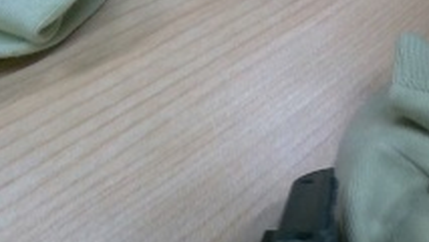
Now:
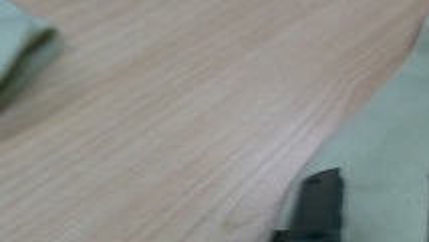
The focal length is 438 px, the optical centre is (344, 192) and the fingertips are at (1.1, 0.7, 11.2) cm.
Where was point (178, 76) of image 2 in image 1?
[274, 12]
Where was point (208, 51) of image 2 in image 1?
out of view
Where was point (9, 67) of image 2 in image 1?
out of view
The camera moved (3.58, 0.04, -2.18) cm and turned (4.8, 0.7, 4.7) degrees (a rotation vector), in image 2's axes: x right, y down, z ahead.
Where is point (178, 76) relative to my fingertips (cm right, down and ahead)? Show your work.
Same point in image 1: (274, 12)
Lens distortion: small
Without the rotation = (274, 12) rotated by (-4.8, -0.7, -4.7) degrees = (258, 59)
Shift in x = 258 − 178 = 80 px
Pixels from centre = 258 − 344 = -86 px
Depth = (focal length × move right − pixels from centre × move ahead) / shift = (438 × 3.58 − (-86) × (-2.18)) / 80 = (1568.04 − 187.48) / 80 = 1380.56 / 80 = 17.3 cm
Right of the camera = (x − centre x) × depth / focal length = (178 − 344) × 17.3 / 438 = -6.6 cm
Down from the camera = (y − centre y) × depth / focal length = (76 − 192) × 17.3 / 438 = -4.6 cm
Offset = (right, down, depth) − fingertips = (-6.6, -4.6, 17.3) − (1.1, 0.7, 11.2) = (-7.7, -5.3, 6.1) cm
Between the fingers? no
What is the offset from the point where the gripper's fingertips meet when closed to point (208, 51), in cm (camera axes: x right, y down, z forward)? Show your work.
Same point in image 1: out of view, so can't triangulate
Depth by eye ≈ 18.1 cm
Right of the camera = (x − centre x) × depth / focal length = (208 − 344) × 18.1 / 438 = -5.6 cm
Down from the camera = (y − centre y) × depth / focal length = (51 − 192) × 18.1 / 438 = -5.8 cm
Offset = (right, down, depth) − fingertips = (-5.6, -5.8, 18.1) − (1.1, 0.7, 11.2) = (-6.7, -6.5, 6.9) cm
Between the fingers? no
